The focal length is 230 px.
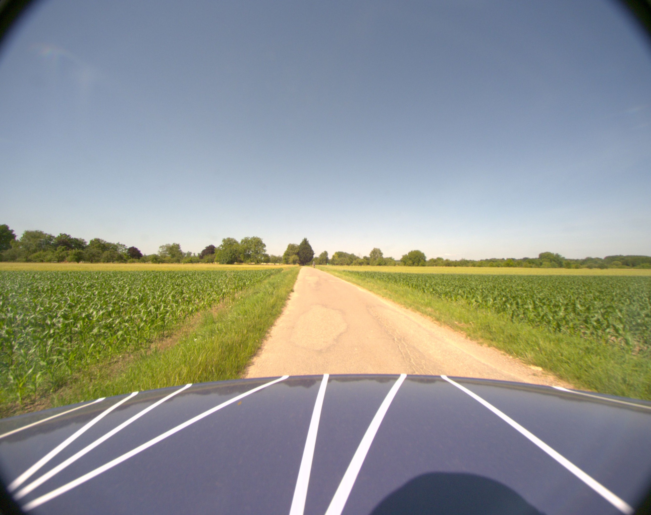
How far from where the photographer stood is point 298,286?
13.5m

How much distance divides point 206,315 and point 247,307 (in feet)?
5.59

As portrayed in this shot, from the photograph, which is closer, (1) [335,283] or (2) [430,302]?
(2) [430,302]

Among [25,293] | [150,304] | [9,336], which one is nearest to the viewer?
[9,336]

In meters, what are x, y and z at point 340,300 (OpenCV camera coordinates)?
(0.54, 1.59, 8.94)

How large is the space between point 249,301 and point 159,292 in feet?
18.5

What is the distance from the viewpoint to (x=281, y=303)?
308 inches

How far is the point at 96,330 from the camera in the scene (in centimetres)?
514

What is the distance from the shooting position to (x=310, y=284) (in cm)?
1504

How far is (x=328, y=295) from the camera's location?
9886 millimetres

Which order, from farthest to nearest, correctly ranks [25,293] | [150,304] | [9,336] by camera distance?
[25,293] > [150,304] > [9,336]

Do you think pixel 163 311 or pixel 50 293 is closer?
pixel 163 311

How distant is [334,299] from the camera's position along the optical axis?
9281 millimetres

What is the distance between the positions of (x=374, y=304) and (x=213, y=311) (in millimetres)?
5739

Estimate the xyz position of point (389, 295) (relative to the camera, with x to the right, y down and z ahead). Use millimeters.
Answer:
(2659, 1493, 9692)

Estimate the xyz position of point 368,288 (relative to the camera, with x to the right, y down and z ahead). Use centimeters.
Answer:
(219, 153, 1215)

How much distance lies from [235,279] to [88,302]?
10199 mm

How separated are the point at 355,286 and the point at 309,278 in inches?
263

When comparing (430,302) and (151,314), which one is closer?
(151,314)

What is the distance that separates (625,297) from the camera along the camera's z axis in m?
12.4

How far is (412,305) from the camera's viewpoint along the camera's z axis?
24.3 ft

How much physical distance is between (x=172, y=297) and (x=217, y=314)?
9.00ft

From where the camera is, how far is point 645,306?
9.75 meters
